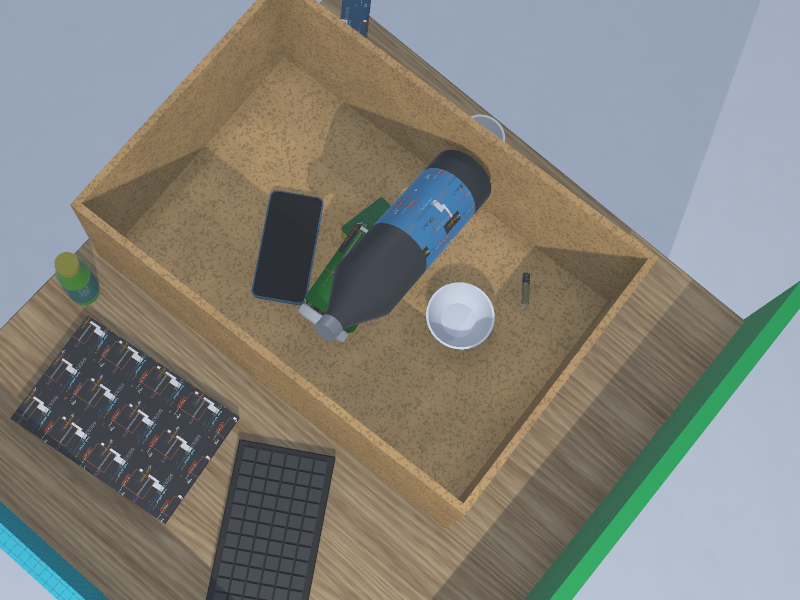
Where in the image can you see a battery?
[525,288]

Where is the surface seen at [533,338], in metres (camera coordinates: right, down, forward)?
(0.185, 0.053, 1.744)

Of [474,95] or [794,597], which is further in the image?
[474,95]

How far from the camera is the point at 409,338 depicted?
5.679 feet

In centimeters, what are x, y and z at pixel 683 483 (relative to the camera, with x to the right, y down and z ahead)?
(59.3, 38.4, 263.9)

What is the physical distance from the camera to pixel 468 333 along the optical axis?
1.74 m

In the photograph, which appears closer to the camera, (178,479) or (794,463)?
(178,479)

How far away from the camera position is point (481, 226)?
1778 mm

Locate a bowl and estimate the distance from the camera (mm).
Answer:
(460,315), 1740 mm

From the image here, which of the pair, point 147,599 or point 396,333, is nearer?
point 147,599

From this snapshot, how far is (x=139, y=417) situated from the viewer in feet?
5.46

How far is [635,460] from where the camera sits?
1705 millimetres

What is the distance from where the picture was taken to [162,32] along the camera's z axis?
9.201 feet

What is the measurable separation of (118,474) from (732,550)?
1.46 m

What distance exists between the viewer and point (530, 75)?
284.3cm

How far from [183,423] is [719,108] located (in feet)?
5.49

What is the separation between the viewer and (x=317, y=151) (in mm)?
1788

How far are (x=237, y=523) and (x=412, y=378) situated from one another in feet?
0.99

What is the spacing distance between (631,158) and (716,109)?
0.774 feet
